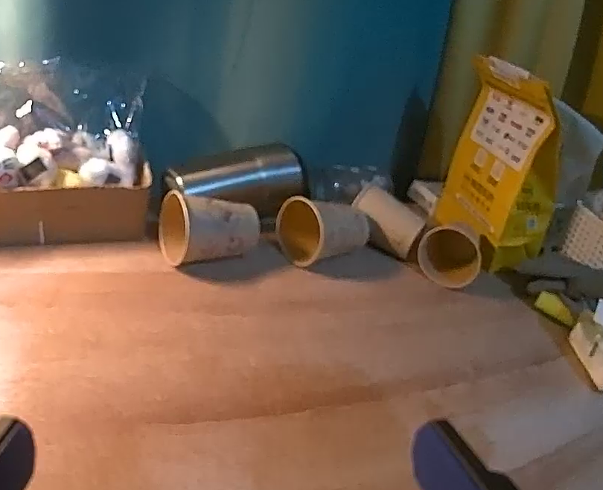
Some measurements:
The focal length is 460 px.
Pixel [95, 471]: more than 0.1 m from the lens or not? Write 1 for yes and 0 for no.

1

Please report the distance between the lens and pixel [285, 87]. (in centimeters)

The depth is 56.0 cm.

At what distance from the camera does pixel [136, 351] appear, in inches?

12.7 in or so.

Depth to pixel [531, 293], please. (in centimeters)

About 52.4 cm from the camera.

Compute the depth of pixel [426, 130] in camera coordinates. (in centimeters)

Maybe 70.6 cm.

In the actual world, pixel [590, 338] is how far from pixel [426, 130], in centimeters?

40.9 cm

